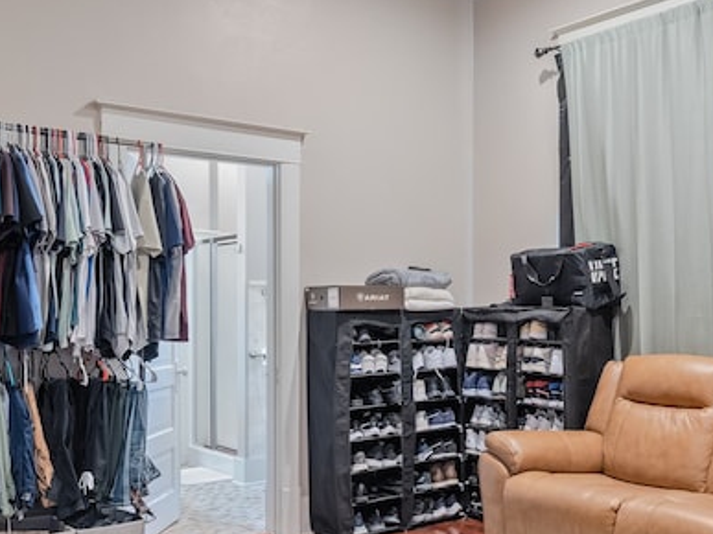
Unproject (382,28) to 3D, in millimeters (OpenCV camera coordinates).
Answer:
(159, -1445, 5238)

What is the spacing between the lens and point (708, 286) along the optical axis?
4112mm

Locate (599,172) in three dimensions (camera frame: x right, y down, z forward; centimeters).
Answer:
(134, -52, 468)

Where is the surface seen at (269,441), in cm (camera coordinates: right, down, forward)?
(-47, 96, 476)

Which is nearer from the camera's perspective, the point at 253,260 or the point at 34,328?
the point at 34,328

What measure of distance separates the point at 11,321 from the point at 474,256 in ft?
9.78

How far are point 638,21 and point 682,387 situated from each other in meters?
1.96

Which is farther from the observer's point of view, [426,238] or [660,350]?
[426,238]

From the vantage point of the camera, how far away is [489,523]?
12.9 feet

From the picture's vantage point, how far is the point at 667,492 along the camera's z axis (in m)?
3.58

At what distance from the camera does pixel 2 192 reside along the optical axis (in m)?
3.53

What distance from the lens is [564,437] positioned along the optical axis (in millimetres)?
4026

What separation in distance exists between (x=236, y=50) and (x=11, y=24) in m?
1.14

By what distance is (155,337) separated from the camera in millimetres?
4004

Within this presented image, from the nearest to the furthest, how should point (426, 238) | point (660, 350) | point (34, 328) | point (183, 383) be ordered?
point (34, 328)
point (660, 350)
point (426, 238)
point (183, 383)

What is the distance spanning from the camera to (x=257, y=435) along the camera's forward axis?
6037 mm

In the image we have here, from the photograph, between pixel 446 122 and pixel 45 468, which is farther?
pixel 446 122

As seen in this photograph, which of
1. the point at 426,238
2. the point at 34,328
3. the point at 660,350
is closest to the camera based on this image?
the point at 34,328

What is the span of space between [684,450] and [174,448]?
295 cm

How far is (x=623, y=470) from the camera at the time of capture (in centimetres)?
390

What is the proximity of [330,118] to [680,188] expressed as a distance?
6.50 feet

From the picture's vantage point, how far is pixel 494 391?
4.89 metres

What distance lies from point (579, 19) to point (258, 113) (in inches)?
75.5
